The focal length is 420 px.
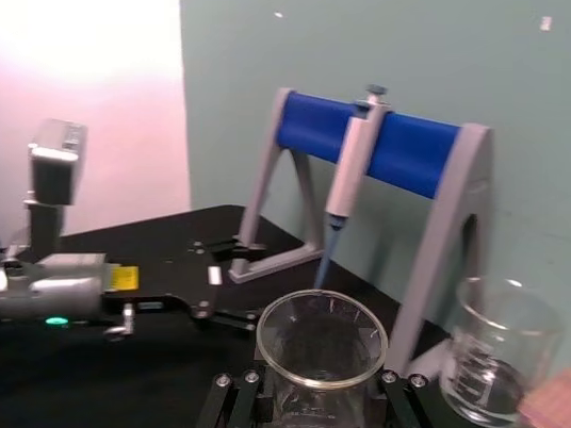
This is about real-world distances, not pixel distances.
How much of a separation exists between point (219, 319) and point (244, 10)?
613mm

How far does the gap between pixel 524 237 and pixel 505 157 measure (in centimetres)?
8.6

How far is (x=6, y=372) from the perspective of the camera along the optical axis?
0.43m

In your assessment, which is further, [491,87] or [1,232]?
[1,232]

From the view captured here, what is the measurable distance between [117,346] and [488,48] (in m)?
0.51

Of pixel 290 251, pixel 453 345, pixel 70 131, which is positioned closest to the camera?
pixel 70 131

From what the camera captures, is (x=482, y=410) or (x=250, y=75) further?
(x=250, y=75)

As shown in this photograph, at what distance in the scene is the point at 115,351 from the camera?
46.7 cm

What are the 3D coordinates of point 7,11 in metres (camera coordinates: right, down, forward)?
(-0.523, -0.383, 0.798)

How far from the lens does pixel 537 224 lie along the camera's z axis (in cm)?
41.2

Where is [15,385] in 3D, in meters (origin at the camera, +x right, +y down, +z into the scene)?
(-0.267, 0.170, 0.419)

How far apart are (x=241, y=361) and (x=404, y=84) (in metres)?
0.38

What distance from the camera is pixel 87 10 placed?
2.843ft

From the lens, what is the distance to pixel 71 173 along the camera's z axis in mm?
259

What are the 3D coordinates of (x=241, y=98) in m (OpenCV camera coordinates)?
(-0.087, -0.230, 0.833)

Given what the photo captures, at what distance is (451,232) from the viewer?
1.204 feet

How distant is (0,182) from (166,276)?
0.73m

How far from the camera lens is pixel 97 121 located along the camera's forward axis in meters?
0.96

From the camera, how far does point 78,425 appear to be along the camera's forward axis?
0.38m

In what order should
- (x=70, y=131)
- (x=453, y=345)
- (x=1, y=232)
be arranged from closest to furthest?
(x=70, y=131)
(x=453, y=345)
(x=1, y=232)

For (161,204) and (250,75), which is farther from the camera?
(161,204)

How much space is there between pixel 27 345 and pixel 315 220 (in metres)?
0.42

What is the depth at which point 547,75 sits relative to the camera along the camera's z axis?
0.38 meters
